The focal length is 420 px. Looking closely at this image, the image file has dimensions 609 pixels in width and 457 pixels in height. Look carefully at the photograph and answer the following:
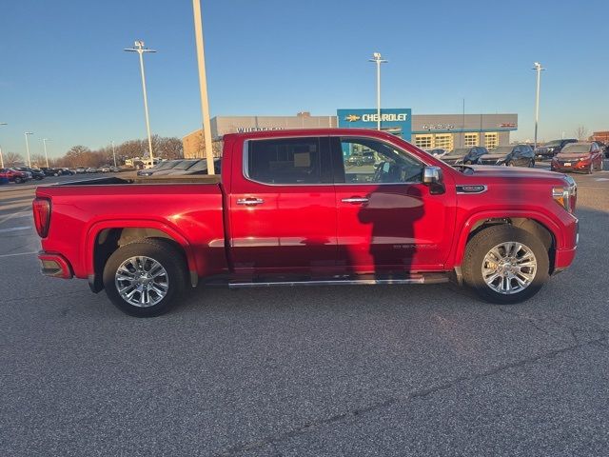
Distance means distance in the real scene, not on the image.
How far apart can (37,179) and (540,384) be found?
6211 centimetres

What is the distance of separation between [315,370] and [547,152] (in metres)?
40.2

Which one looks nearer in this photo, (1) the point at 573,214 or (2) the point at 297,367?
(2) the point at 297,367

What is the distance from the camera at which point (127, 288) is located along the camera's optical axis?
15.0 ft

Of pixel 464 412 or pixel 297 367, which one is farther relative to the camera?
pixel 297 367

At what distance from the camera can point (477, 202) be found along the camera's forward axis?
4438mm

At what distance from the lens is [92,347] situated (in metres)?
3.93

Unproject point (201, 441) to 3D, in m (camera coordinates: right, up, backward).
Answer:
(-0.63, -1.31, -2.56)

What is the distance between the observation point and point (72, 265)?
4543mm

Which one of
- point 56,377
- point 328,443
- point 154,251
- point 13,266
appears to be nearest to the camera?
point 328,443

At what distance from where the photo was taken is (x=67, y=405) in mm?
2998

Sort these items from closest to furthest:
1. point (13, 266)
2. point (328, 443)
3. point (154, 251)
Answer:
point (328, 443), point (154, 251), point (13, 266)

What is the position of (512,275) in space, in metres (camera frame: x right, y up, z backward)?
(2.28, -0.52, -4.59)

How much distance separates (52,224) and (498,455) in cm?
452

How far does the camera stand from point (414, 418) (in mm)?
2703

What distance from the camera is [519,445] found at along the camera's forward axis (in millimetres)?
2432

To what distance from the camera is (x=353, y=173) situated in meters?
4.53

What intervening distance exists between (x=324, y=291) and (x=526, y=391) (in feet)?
8.73

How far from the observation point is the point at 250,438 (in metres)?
2.58

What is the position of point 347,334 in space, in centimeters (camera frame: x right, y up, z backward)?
(41, -101, -398)

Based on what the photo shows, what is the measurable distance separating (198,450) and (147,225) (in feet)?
8.55

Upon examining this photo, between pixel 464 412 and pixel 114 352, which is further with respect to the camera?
pixel 114 352

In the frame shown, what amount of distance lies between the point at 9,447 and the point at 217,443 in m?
1.27
